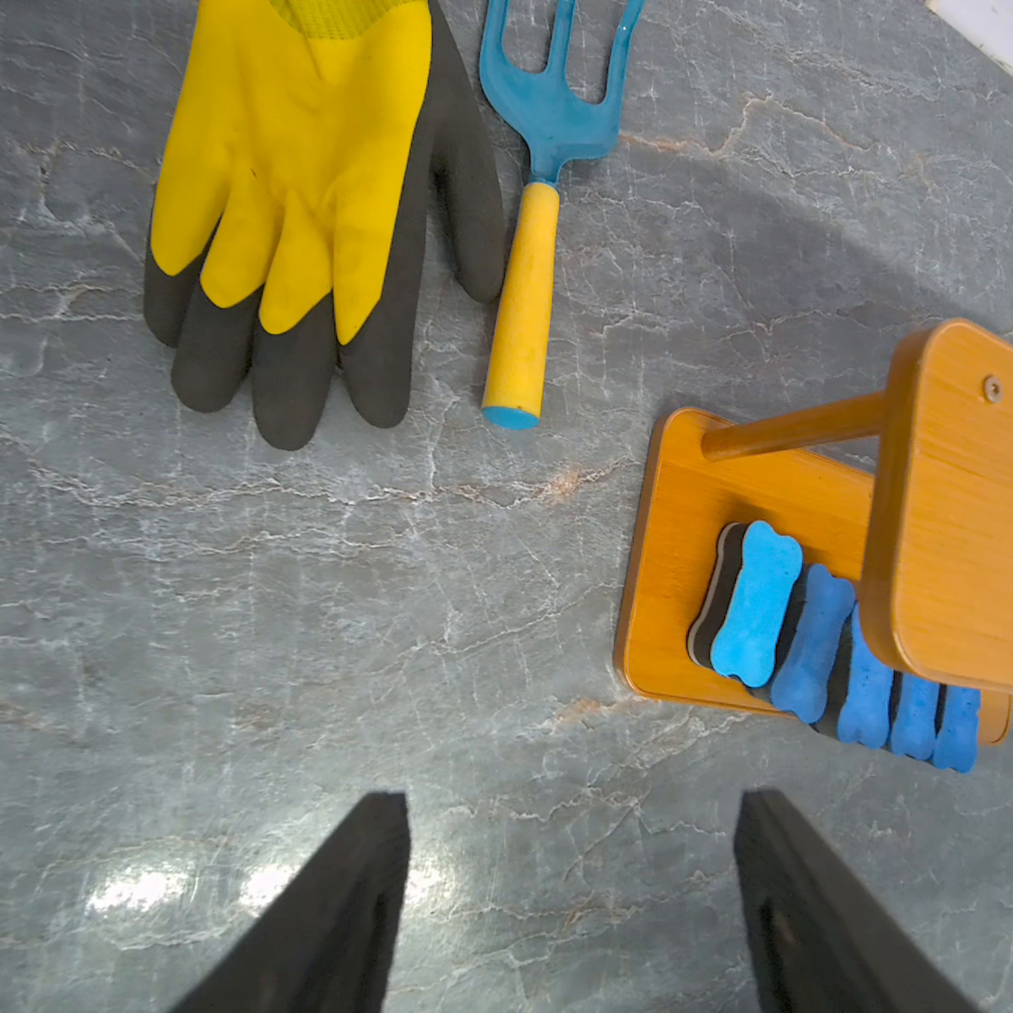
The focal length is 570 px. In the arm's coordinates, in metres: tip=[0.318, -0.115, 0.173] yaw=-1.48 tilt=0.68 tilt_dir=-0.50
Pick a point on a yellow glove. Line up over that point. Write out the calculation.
Yellow glove: pixel (306, 201)
Where the gripper would land: (409, 657)
Gap right in the picture ≈ -0.043 m
Gap up in the picture ≈ 0.165 m
Picture right, in the arm's axes = (cos(yaw), sin(yaw)) = (cos(-1.48), sin(-1.48)) = (0.091, -0.996)
Picture up, in the arm's axes = (-sin(yaw), cos(yaw)) = (0.996, 0.091)
Move = gap right * picture right + gap up * picture up = -0.043 * (0.091, -0.996) + 0.165 * (0.996, 0.091) = (0.160, 0.058) m
New position = tip + move = (0.318, -0.115) + (0.160, 0.058) = (0.478, -0.057) m
Distance to move = sqrt(0.160^2 + 0.058^2) = 0.170 m
Lined up before moving (within 0.02 m)? 0.170 >= 0.02, so no
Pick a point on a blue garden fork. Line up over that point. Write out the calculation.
Blue garden fork: pixel (535, 175)
Where the gripper would land: (409, 657)
Gap right in the picture ≈ 0.049 m
Gap up in the picture ≈ 0.200 m
Picture right, in the arm's axes = (cos(yaw), sin(yaw)) = (cos(-1.48), sin(-1.48)) = (0.091, -0.996)
Picture up, in the arm's axes = (-sin(yaw), cos(yaw)) = (0.996, 0.091)
Move = gap right * picture right + gap up * picture up = 0.049 * (0.091, -0.996) + 0.200 * (0.996, 0.091) = (0.204, -0.031) m
New position = tip + move = (0.318, -0.115) + (0.204, -0.031) = (0.522, -0.146) m
Distance to move = sqrt(0.204^2 + (-0.031)^2) = 0.206 m
Lined up before moving (within 0.02 m)? 0.206 >= 0.02, so no
